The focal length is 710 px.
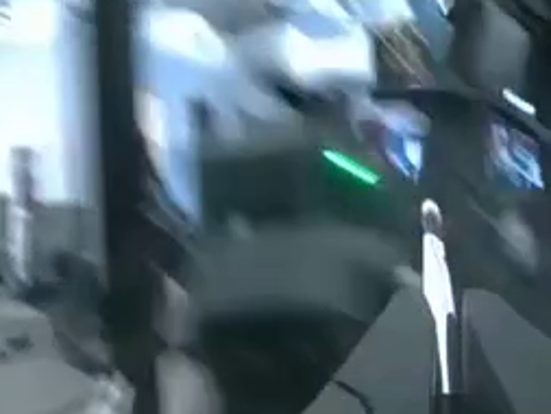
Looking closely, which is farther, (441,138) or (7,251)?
(7,251)

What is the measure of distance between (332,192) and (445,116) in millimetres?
130

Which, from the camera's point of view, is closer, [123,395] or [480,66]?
[480,66]

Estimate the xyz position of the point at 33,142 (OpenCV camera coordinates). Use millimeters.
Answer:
(-1524, -413, 4778)

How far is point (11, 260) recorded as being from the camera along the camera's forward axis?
4.583 m

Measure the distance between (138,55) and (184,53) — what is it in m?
4.621

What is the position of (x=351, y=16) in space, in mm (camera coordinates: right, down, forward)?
(538, -1319, 4871)

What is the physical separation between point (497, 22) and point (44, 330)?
4516 mm

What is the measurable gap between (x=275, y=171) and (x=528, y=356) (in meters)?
0.171

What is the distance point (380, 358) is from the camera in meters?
0.080

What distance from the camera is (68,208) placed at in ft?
15.629

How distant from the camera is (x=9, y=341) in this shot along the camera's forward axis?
455.8cm

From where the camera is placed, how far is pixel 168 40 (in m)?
5.051

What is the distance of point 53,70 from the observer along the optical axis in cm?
477.1

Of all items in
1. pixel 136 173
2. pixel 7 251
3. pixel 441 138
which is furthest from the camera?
pixel 7 251

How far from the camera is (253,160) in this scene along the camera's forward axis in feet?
0.812

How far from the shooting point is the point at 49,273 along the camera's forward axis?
185.68 inches
